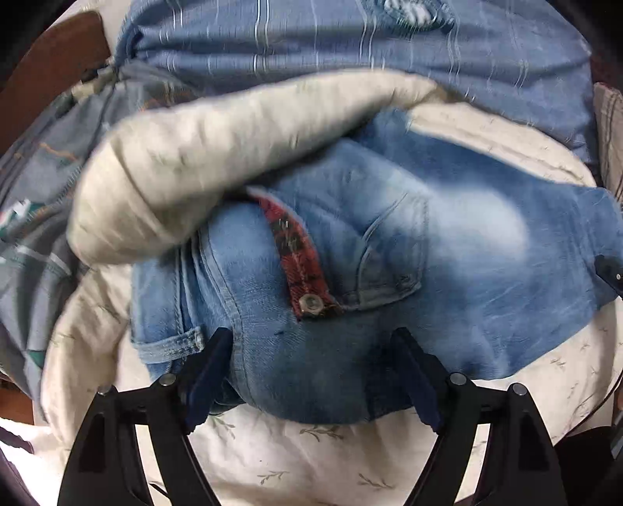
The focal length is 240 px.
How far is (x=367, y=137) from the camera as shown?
6.65 inches

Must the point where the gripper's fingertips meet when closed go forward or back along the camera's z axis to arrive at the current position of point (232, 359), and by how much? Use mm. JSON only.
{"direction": "back", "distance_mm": 31}

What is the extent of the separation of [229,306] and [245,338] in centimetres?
1.7

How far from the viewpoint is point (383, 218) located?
0.428 feet

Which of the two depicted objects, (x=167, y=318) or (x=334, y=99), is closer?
(x=167, y=318)

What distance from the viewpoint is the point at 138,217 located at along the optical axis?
0.08 metres

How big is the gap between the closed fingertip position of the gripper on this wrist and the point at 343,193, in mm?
83

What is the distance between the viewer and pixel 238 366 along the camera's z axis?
9.9 centimetres

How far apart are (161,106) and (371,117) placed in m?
0.26

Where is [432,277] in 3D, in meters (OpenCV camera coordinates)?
(0.067, 0.006, 0.117)

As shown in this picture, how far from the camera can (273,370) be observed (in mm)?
98

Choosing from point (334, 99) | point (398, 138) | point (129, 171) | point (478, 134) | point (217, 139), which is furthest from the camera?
point (478, 134)

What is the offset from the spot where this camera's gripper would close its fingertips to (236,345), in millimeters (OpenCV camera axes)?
(-33, 1, -29)

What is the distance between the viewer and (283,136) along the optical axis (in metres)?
0.12

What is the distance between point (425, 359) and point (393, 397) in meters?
0.03

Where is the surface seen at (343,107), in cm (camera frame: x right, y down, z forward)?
(2.4, -11.6, 14.5)

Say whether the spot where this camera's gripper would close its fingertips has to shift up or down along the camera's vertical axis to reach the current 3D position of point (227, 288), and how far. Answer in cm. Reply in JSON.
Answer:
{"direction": "up", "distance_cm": 2.4}

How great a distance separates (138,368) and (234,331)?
114mm

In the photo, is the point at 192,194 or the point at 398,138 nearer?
the point at 192,194

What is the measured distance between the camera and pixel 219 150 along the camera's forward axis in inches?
3.85

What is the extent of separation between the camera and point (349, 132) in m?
0.17

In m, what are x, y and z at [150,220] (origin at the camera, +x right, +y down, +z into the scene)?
(-0.073, -0.021, 0.089)

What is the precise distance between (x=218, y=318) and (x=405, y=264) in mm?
100

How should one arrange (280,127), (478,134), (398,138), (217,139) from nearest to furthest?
(217,139) < (280,127) < (398,138) < (478,134)

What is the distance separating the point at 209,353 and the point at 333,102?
170 millimetres

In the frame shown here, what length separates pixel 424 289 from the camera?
0.379 feet

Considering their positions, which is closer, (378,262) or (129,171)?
(129,171)
